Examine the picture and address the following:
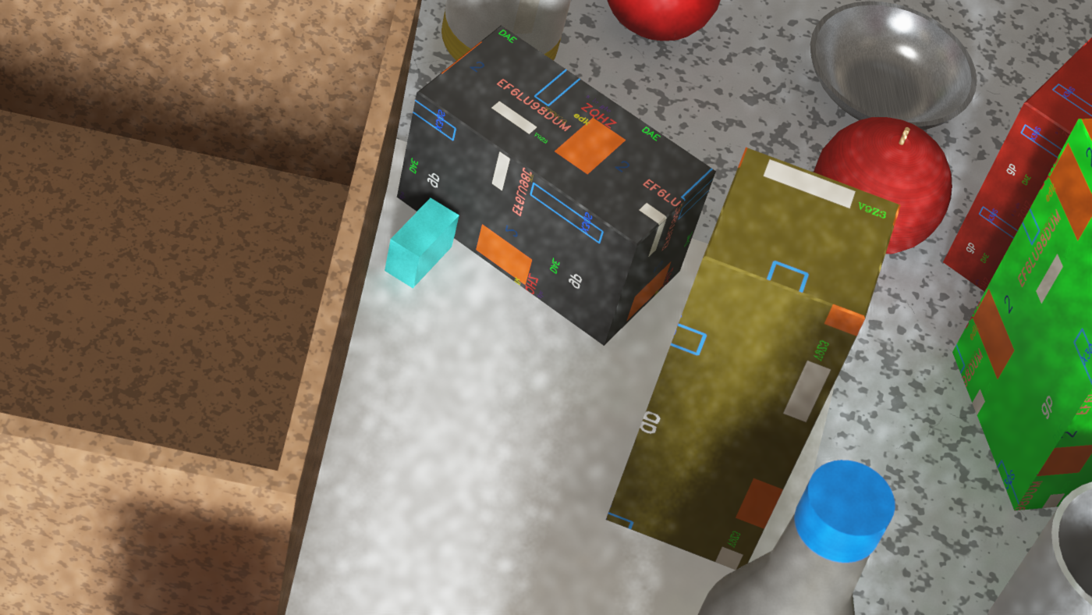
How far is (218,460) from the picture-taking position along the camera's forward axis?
0.759 m

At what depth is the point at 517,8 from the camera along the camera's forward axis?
1.099 meters

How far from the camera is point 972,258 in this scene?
3.609 feet

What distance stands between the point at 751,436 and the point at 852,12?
36.9cm

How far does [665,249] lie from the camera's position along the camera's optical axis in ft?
3.366

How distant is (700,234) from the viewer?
1098 mm

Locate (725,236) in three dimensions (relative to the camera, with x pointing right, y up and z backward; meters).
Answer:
(0.069, 0.028, -0.839)

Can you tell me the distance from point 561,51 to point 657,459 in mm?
307

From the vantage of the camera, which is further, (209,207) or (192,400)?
(209,207)

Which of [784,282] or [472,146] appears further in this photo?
[472,146]

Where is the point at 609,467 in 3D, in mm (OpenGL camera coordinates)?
(29, -74, -996)

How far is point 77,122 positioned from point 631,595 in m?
0.359

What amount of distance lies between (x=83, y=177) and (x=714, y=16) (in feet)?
1.200

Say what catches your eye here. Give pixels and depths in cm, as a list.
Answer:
- box [753, 357]: 86.4 cm
- block [421, 243]: 102.7 cm

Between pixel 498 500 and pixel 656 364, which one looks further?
pixel 656 364

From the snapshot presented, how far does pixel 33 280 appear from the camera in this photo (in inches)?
39.34

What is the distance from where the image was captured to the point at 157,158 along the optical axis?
105.7 cm

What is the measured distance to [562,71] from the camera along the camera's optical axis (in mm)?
1038
